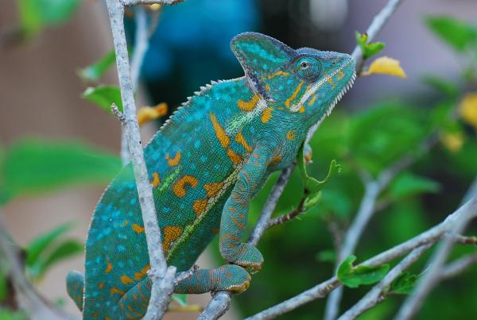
the point at column 129, row 233 observed depth (inches)	21.4
the yellow leaf located at column 385, row 67 depth from viewpoint (inches)	21.4
the point at column 176, row 155 to the yellow leaf located at column 385, row 67 straight line (inches)	5.1
camera-to-point at column 176, row 155 distance (inches)	21.6
range the point at column 114, row 93 to the point at column 129, row 233 (inches)	3.2
depth of the point at column 114, row 93 (inches)	21.6
measured depth of the point at column 354, row 69 (inches)	21.7
